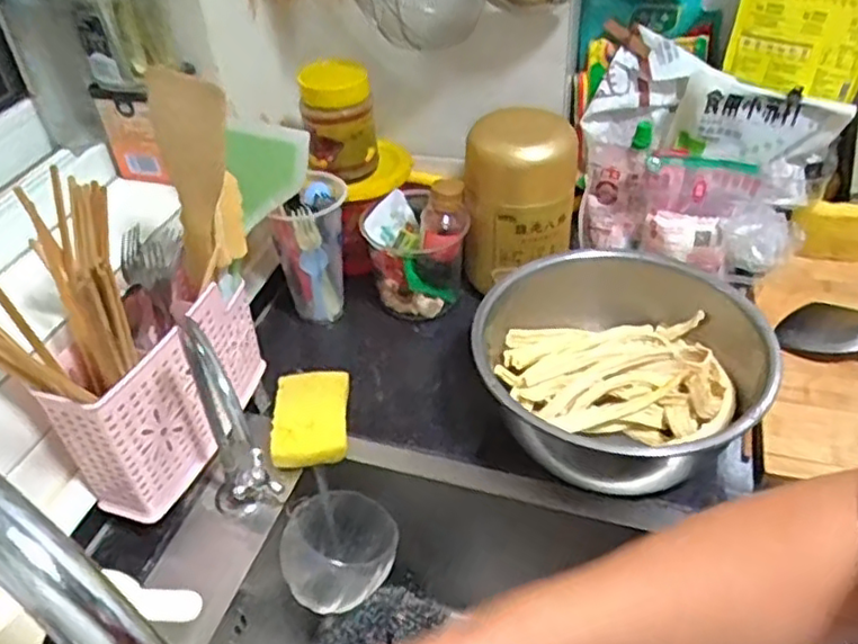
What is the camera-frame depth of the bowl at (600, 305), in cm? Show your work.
Edge pixels: (473, 361), (781, 361)
True span across the line of sight ≈ 27.6 cm
Span in the image = 781 - 473 = 308 px
Focal length ≈ 740 px
Distance from the camera = focal length × true span / span in the image = 740 × 27.6 / 308 = 66.3 cm
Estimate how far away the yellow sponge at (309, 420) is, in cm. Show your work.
Edge pixels: (309, 371), (309, 467)
True span across the line of sight ≈ 8.8 cm
Span in the image = 467 - 371 = 96 px
Distance from the camera = focal length × true span / span in the image = 740 × 8.8 / 96 = 67.8 cm
